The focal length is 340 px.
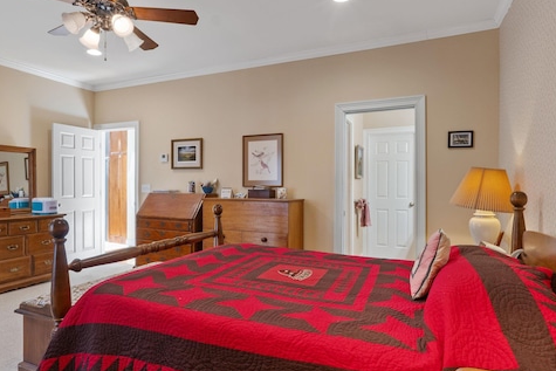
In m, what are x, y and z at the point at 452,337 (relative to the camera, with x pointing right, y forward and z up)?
(0.50, 1.01, -0.44)

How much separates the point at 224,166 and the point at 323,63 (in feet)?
5.72

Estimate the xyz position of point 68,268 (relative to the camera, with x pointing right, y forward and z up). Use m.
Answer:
(-0.97, 1.53, -0.38)

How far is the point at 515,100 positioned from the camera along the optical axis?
8.75ft

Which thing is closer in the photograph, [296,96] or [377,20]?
[377,20]

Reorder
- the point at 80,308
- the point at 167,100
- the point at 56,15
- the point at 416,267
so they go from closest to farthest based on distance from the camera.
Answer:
the point at 80,308 < the point at 416,267 < the point at 56,15 < the point at 167,100

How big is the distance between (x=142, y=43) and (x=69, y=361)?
2.27m

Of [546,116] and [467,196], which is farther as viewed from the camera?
[467,196]

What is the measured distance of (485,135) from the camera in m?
3.31

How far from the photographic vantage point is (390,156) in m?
5.60

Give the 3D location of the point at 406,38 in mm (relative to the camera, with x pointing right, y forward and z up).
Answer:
(1288, 3542, 1488)

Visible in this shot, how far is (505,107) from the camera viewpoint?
301 centimetres

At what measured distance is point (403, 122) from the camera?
5568 mm

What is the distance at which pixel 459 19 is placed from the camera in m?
3.23

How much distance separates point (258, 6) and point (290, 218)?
2038mm

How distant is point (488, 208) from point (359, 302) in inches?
58.3

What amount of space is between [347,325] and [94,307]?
3.43 feet

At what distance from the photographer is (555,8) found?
187 cm

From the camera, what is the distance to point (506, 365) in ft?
2.94

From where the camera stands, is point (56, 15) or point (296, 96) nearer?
point (56, 15)

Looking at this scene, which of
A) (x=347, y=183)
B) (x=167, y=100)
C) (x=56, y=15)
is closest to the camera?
(x=56, y=15)

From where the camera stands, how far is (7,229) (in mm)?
3665

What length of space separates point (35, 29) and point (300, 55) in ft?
9.05
